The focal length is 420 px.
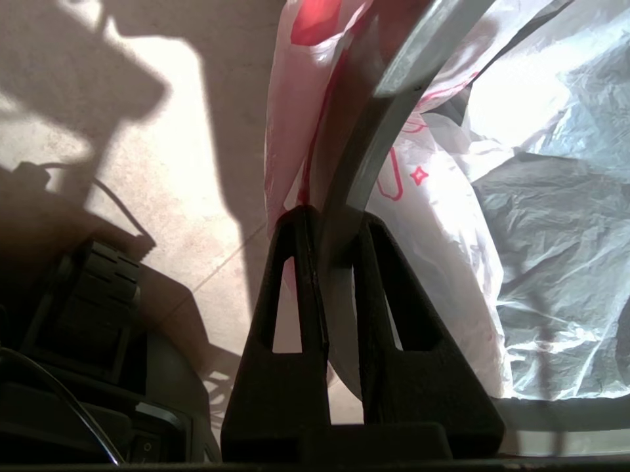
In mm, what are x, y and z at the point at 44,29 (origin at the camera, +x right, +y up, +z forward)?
(-205, 157, 308)

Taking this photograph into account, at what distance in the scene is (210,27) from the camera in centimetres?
32.7

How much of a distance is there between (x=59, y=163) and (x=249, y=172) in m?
0.176

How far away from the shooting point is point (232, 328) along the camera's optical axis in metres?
0.569

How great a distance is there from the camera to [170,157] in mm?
390

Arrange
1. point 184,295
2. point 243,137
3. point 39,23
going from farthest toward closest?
point 184,295, point 243,137, point 39,23

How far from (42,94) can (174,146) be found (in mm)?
112

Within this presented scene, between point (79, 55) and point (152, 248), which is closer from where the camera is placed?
point (79, 55)

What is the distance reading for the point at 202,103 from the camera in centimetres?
36.3

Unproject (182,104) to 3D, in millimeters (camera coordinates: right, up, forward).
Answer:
(-115, 114, 361)

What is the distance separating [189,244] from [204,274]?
0.049 meters

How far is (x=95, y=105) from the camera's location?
1.149ft

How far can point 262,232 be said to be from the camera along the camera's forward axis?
467mm

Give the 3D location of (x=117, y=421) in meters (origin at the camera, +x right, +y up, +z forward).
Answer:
(-0.147, -0.138, 0.306)

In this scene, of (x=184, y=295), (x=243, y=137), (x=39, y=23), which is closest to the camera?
(x=39, y=23)

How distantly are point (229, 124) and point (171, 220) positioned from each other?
0.416ft

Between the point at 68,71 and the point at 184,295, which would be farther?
the point at 184,295

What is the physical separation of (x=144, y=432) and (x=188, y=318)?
0.227 m

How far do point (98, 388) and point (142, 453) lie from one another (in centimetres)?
6.0

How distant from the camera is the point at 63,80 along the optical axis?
0.334m

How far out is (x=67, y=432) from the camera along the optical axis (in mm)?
275

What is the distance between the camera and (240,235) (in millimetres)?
462

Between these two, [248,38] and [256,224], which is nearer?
[248,38]
